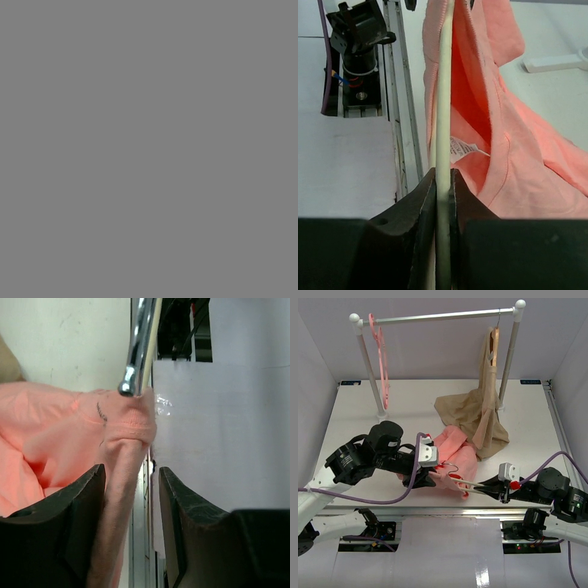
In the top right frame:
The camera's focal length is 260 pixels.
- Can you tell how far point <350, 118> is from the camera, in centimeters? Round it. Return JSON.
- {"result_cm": 49}
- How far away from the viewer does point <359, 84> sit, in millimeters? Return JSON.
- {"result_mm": 513}
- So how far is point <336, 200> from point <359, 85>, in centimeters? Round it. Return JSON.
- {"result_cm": 23}
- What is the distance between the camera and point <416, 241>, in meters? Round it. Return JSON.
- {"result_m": 0.08}
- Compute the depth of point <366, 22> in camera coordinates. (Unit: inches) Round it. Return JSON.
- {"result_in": 17}
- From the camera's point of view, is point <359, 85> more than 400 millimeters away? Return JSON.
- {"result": true}
